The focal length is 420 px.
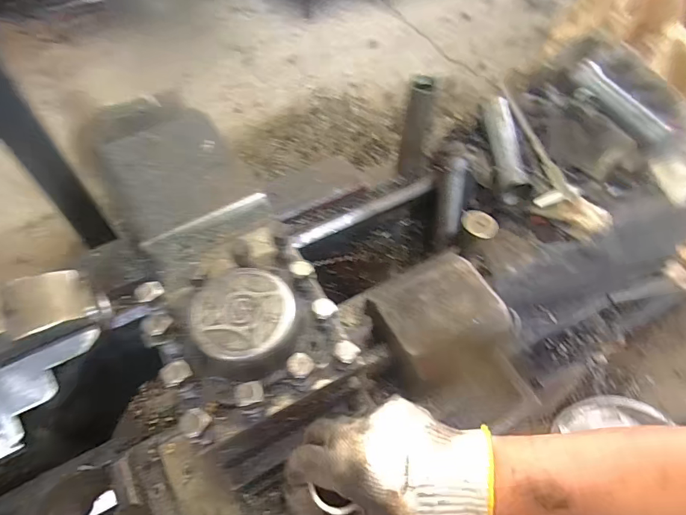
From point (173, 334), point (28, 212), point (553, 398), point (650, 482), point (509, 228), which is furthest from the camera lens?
point (28, 212)

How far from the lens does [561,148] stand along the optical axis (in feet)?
2.24

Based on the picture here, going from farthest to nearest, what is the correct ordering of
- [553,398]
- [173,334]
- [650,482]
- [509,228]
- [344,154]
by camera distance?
[344,154], [553,398], [509,228], [173,334], [650,482]

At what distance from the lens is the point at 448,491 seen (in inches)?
11.17

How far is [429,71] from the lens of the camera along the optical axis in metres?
2.17

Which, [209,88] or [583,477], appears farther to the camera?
[209,88]

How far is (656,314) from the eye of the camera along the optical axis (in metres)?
1.34

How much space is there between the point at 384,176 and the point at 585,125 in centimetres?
32.8

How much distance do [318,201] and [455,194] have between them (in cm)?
23.5

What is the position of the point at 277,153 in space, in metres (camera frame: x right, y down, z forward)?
(-0.257, -0.405, 1.656)

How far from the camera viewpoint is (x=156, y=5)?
87.33 inches

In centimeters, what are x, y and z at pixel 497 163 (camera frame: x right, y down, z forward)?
(25.1, -15.3, 68.9)

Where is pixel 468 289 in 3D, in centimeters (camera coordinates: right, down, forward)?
(14.6, 3.7, 49.4)

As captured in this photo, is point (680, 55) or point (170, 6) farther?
point (170, 6)

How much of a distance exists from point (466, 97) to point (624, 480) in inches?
84.42

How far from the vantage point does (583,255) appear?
2.241 ft

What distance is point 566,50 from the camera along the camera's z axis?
93.9 cm

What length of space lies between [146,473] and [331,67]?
2.16m

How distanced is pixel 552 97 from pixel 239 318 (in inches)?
26.69

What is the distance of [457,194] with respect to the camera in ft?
2.38

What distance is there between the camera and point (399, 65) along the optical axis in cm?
222.8

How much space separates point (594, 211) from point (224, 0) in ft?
7.81

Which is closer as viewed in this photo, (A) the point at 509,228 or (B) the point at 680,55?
(A) the point at 509,228
